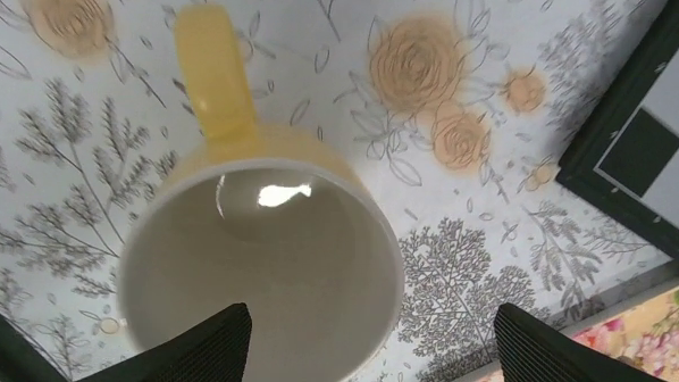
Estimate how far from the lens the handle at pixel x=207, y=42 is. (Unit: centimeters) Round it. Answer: 12 cm
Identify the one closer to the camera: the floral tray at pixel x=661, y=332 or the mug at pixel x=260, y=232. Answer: The mug
